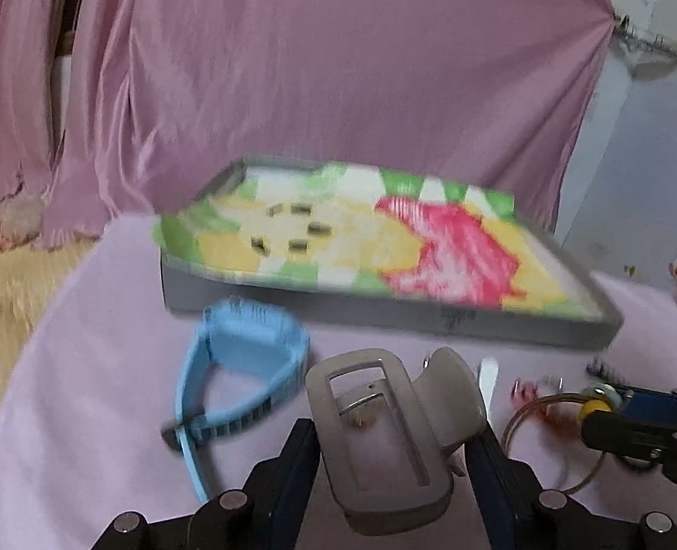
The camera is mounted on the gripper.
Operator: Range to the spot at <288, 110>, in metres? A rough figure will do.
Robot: 0.91 metres
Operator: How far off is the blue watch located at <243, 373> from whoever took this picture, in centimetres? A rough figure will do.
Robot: 18 centimetres
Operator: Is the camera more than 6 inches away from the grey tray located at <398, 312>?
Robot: Yes
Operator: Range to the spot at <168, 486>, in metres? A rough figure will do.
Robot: 0.13 metres
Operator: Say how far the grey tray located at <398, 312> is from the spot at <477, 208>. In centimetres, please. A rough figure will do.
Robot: 27 centimetres
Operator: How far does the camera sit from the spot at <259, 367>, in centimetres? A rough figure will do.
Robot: 18 centimetres
